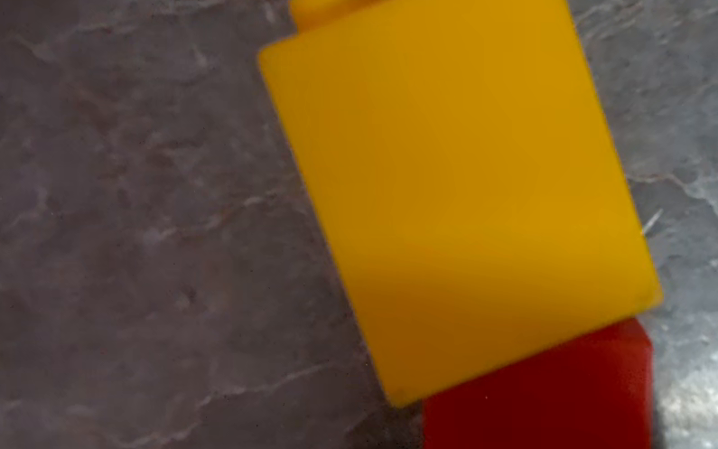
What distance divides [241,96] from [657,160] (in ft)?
0.213

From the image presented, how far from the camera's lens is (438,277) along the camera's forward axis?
69 millimetres

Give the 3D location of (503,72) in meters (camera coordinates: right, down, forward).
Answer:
(0.016, -0.015, 0.063)

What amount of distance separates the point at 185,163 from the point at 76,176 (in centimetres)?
1.7

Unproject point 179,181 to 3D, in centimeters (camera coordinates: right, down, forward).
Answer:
(-2.6, -0.7, 10.4)

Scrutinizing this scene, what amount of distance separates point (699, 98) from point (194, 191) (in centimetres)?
8.0

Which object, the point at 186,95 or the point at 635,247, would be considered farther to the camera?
the point at 186,95

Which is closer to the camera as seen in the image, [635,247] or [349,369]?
[635,247]

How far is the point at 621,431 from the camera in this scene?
8.3cm

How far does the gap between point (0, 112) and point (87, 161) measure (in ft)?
0.047

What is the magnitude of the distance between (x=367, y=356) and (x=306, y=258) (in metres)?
0.018

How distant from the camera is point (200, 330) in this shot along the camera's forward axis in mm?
108

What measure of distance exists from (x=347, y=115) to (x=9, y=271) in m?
0.070

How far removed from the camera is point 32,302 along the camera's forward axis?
0.113 meters

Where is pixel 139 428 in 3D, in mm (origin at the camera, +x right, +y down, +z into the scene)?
(-33, 30, 113)

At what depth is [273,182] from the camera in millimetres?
101

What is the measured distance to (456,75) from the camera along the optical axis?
0.212 feet

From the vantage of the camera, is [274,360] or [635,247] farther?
[274,360]

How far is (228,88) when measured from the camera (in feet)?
0.326

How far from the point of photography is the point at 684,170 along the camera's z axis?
0.284 ft

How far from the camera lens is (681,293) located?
91 mm
